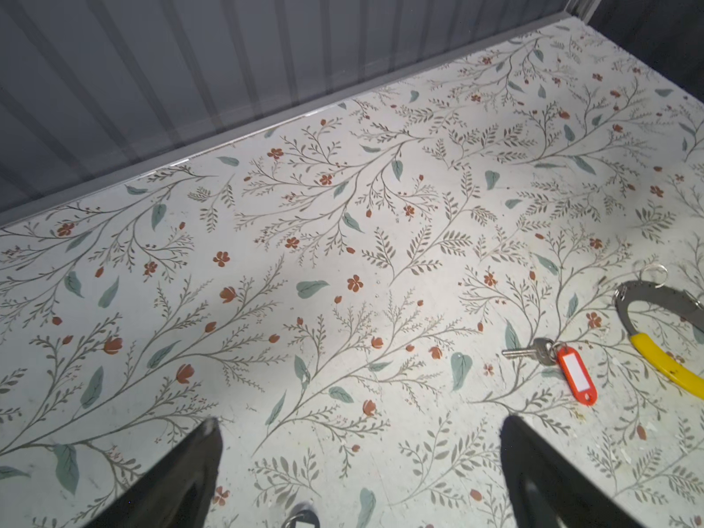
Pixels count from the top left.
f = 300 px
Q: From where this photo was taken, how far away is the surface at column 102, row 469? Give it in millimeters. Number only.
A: 237
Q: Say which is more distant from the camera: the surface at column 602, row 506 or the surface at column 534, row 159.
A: surface at column 534, row 159
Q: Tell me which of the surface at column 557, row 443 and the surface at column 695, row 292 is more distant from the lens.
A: surface at column 695, row 292
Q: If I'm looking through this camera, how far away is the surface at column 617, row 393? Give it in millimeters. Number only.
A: 262
